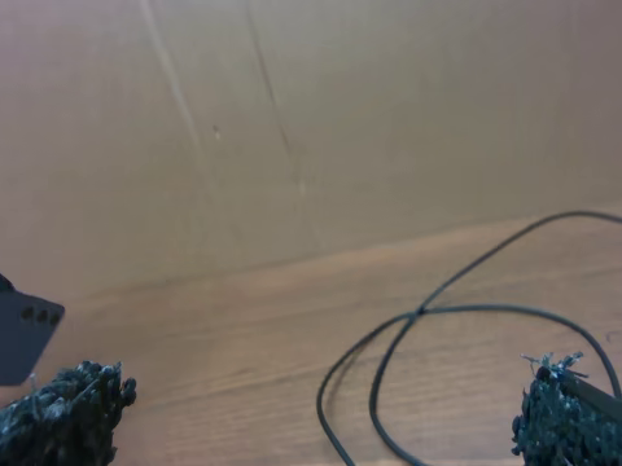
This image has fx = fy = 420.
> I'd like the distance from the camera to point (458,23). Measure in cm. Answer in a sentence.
Point (458,23) sits 51.3 cm from the camera.
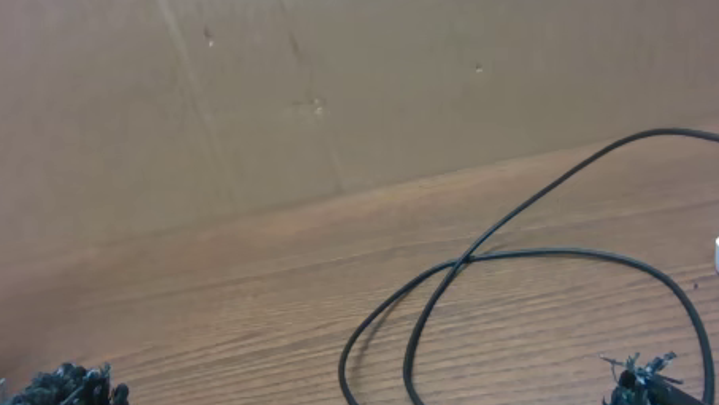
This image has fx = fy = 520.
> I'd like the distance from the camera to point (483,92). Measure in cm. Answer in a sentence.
Point (483,92) sits 58.4 cm from the camera.
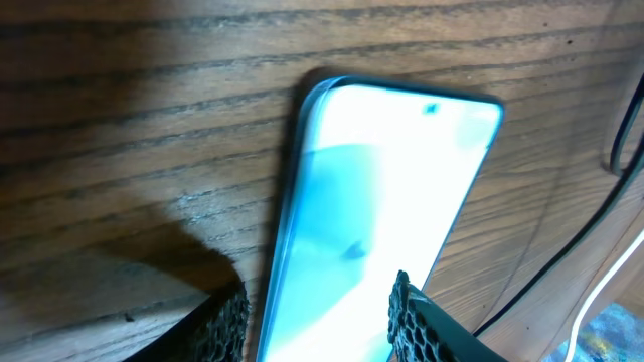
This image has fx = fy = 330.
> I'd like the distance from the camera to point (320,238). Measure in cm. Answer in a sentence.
Point (320,238) sits 9.2 cm from the camera.
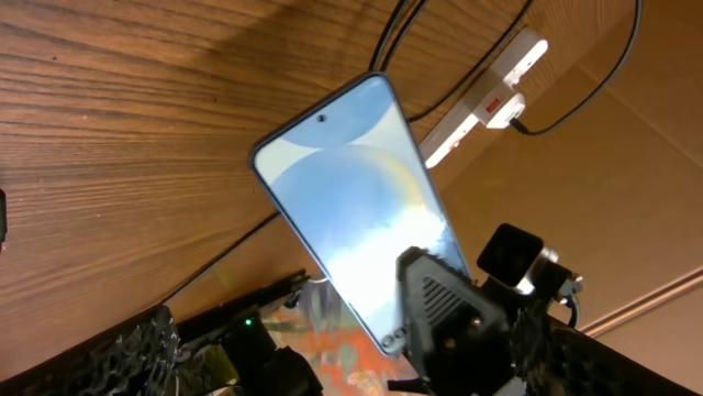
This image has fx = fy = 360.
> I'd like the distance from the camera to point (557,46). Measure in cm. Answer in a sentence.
Point (557,46) sits 52.5 cm from the camera.
